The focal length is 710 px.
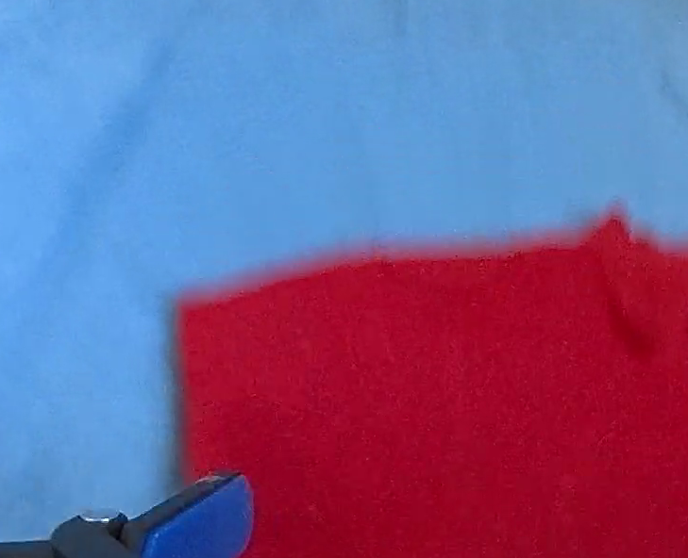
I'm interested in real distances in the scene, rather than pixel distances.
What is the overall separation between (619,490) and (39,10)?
502mm

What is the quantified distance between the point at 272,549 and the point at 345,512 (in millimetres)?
26

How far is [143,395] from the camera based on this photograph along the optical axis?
0.234m

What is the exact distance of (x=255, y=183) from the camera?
334 mm

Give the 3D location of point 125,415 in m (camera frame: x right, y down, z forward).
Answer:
(-0.075, 0.045, 0.227)

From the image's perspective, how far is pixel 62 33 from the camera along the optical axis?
0.446 metres

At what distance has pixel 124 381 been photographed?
0.238 metres

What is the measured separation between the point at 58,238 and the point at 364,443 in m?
0.165

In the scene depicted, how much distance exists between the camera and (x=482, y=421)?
23.1cm

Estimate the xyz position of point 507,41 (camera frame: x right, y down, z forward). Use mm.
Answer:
(121, -187, 512)

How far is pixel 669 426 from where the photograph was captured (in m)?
0.234

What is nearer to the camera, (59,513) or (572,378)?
(59,513)

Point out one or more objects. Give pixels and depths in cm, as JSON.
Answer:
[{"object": "red garment", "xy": [580, 405], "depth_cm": 24.0}, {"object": "blue bed cover", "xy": [202, 114], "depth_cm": 37.9}]

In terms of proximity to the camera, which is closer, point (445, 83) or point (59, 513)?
point (59, 513)

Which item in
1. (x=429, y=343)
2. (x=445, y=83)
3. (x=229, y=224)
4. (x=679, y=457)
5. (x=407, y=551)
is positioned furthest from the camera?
(x=445, y=83)

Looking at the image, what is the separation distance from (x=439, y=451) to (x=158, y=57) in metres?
0.326

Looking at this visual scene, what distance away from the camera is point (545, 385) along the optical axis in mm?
247

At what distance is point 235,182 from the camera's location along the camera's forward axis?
0.333 metres
